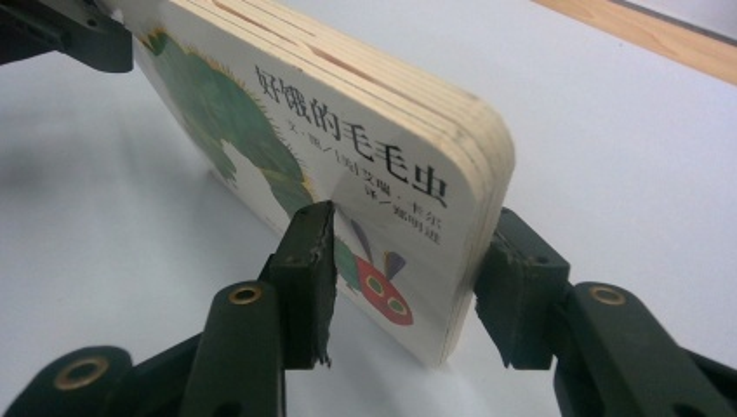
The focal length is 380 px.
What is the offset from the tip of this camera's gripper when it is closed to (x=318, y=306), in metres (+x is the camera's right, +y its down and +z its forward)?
(-0.018, 0.011, -0.039)

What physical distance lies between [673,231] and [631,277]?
3.9cm

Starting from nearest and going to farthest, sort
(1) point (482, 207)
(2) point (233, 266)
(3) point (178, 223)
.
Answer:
1. (1) point (482, 207)
2. (2) point (233, 266)
3. (3) point (178, 223)

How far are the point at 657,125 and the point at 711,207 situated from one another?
65 millimetres

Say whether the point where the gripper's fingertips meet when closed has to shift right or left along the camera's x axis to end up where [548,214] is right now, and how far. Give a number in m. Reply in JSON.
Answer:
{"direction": "right", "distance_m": 0.088}

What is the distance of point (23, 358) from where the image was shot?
0.171m

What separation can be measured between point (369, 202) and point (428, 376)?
105 mm

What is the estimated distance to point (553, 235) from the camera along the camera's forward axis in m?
0.192

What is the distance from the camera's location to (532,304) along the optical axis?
0.071 m

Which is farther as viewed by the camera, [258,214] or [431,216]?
[258,214]

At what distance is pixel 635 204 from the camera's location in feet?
0.658

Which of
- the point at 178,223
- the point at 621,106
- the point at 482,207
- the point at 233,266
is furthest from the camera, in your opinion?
the point at 621,106

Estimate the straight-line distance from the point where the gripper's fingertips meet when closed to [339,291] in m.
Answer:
0.077

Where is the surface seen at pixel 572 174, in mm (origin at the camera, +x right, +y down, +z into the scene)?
(118, -20, 216)

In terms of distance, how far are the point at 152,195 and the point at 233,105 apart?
0.536 ft

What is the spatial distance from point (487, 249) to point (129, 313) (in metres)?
0.178

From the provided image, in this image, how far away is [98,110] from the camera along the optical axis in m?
0.287

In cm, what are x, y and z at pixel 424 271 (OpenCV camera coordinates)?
(1.3, 1.4, 8.3)

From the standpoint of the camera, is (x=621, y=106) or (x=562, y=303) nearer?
(x=562, y=303)

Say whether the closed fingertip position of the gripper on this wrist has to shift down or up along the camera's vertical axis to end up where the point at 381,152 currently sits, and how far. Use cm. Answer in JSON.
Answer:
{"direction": "up", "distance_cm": 1.8}

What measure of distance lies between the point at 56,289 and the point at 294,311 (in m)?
0.190

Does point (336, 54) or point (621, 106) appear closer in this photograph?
point (336, 54)

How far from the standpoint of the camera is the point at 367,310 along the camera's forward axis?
16.5 centimetres

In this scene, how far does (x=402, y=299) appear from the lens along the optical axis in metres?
0.103

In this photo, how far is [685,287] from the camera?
17.0cm

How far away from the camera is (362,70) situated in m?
0.066

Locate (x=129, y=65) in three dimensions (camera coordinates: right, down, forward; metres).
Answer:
(-0.095, -0.058, 0.150)
